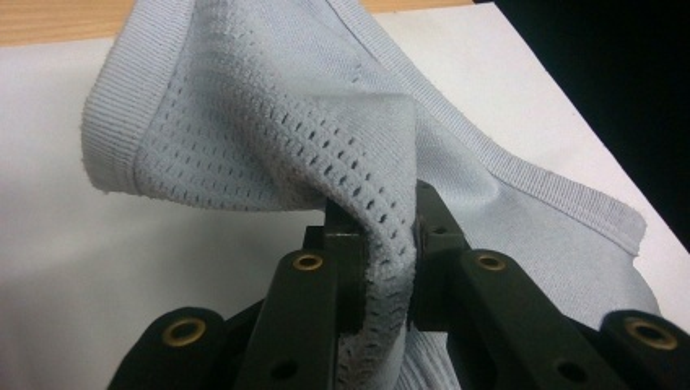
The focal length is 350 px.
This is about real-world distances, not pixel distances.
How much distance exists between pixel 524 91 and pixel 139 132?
45.6 centimetres

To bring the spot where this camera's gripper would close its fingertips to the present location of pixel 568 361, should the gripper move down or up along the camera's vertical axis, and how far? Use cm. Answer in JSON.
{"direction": "down", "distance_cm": 1.7}

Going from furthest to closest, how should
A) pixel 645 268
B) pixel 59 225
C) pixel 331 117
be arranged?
1. pixel 645 268
2. pixel 59 225
3. pixel 331 117

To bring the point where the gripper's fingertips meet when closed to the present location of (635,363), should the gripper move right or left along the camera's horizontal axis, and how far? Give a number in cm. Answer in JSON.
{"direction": "right", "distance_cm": 3.4}

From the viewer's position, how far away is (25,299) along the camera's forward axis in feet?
0.57

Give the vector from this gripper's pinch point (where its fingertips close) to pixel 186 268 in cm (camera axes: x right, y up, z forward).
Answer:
(-10.3, -3.7, 9.4)

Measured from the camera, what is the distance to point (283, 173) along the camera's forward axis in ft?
0.31

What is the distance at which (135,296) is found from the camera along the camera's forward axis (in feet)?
0.63

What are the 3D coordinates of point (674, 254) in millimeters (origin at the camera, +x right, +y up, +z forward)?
(399, -72, 422)

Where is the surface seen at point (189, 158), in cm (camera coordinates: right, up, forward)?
(-4.6, 1.1, 10.5)

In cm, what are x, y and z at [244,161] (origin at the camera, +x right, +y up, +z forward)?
(-2.9, 1.0, 10.5)

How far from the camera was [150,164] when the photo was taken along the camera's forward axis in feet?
0.33

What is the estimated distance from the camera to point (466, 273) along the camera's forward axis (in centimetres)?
7.0

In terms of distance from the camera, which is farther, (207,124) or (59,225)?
(59,225)

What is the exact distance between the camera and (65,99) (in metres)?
0.22

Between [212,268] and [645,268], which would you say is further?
[645,268]

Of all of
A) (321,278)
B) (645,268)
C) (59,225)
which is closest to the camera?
(321,278)

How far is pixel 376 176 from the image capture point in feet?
0.28

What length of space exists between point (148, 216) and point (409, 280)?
0.601 ft

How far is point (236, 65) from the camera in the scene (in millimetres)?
95

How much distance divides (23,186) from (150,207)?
64mm

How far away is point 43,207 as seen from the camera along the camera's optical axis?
19.1 centimetres

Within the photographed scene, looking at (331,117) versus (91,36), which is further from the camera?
(91,36)

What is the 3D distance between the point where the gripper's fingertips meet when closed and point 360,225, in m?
0.03

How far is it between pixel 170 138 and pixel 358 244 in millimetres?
64

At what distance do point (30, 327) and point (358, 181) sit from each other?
0.620 ft

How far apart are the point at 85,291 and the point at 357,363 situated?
0.17 meters
